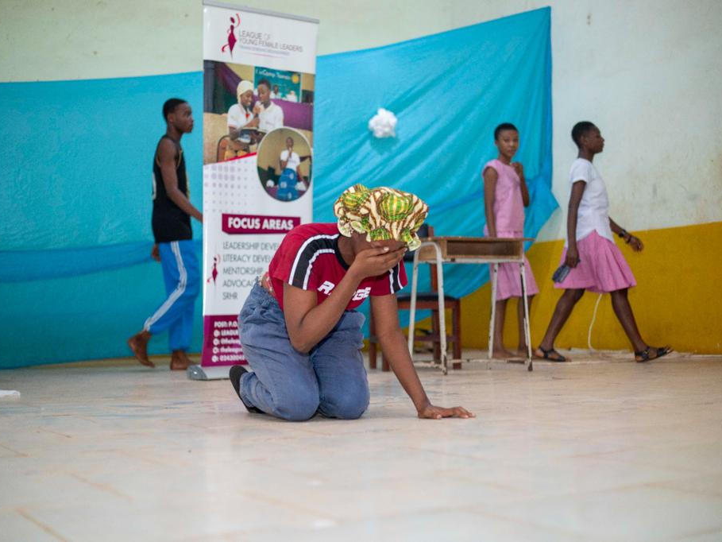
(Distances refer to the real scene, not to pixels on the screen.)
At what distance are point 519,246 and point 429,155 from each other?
61.3 inches

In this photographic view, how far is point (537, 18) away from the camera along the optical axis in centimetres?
679

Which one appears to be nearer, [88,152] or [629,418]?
[629,418]

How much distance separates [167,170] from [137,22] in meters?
2.34

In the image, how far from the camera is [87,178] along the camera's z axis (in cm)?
578

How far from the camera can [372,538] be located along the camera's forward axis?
1193mm

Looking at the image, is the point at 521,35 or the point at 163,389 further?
the point at 521,35

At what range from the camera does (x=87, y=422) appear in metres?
2.57

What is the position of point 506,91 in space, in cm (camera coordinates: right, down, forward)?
(109, -134, 651)

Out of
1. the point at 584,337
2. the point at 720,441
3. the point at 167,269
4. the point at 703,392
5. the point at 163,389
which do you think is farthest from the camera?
the point at 584,337

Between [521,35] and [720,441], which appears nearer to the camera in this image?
[720,441]

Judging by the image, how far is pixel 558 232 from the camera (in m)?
6.80

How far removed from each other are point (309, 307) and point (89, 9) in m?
5.31

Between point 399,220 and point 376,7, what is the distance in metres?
6.05

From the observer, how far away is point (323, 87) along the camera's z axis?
243 inches

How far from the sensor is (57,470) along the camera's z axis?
172 cm

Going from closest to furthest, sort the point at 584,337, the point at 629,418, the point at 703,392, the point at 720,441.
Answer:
the point at 720,441, the point at 629,418, the point at 703,392, the point at 584,337

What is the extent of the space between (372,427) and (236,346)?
7.64 ft

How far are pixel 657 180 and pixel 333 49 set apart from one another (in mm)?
3116

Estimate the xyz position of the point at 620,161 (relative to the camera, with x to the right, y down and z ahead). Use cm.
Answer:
(189, -80, 634)

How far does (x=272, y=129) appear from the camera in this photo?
466cm

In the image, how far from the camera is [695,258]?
18.7 feet

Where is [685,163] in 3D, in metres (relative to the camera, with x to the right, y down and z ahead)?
(2.17, -0.72, 5.83)
